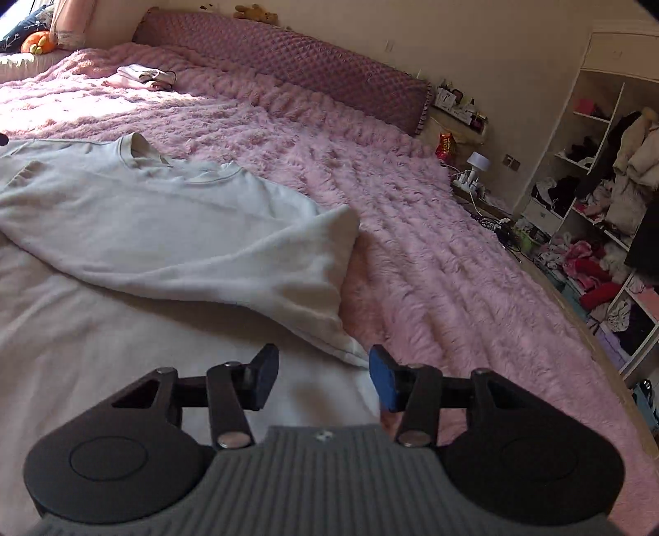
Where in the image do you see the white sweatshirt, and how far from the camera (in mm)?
[136,205], 246 mm

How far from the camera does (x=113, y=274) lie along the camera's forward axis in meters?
0.165

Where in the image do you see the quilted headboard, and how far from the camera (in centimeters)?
(297, 69), 154.9 centimeters

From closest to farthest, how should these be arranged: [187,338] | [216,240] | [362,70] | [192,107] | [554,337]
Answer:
[187,338] < [216,240] < [554,337] < [192,107] < [362,70]

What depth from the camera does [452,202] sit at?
905mm

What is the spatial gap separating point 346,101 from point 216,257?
1.748 m

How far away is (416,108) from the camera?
65.32 inches

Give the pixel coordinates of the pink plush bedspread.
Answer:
[412, 214]

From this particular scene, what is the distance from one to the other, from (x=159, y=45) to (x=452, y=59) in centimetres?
201.2

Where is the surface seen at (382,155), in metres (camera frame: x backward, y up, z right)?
(-1.158, 0.491, 0.226)

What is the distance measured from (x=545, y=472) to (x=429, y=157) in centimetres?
157.1

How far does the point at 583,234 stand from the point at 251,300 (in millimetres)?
2344

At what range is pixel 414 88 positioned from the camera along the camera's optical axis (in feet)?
5.304

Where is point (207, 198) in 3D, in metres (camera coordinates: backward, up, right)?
(-0.310, 0.086, -0.128)

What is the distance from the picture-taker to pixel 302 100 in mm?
1337

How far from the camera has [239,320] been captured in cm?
19.4

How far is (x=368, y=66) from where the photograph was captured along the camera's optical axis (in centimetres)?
156.4

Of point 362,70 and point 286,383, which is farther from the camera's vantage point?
point 362,70

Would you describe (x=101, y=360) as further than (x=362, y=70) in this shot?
No

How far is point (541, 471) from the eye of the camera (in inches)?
1.59
